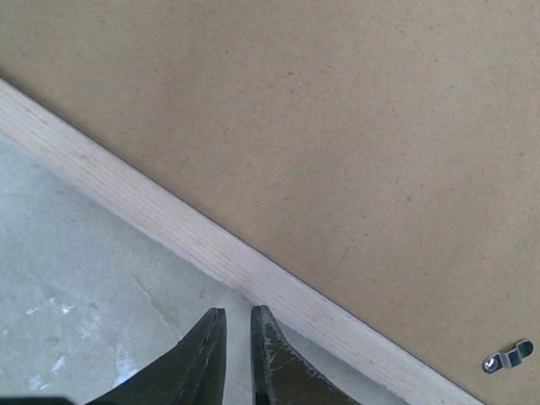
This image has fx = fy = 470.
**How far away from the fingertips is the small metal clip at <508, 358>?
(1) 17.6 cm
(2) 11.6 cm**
2

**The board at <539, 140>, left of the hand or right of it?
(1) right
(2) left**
1

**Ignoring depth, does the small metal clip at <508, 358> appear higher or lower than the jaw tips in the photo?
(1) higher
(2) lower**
2

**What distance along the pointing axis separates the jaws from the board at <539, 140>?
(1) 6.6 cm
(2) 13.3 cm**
1

